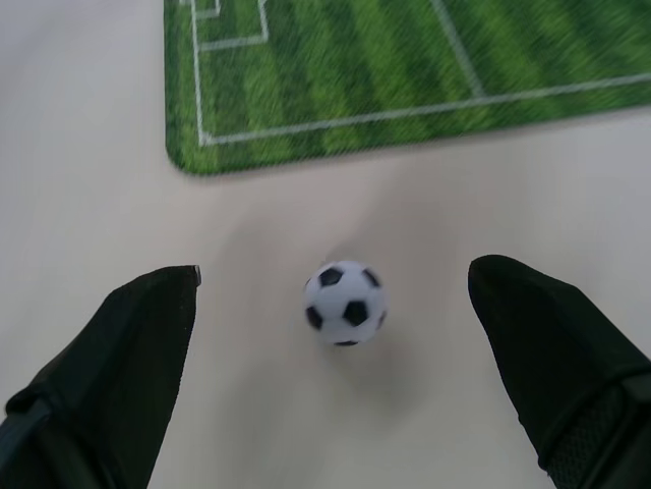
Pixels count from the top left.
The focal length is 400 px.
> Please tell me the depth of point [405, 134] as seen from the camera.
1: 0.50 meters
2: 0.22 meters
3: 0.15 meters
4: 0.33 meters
3
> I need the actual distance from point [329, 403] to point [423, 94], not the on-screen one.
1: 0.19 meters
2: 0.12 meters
2
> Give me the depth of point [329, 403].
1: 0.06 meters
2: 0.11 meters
2
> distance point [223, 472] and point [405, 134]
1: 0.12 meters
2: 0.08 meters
1
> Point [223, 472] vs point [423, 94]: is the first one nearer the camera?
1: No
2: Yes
2
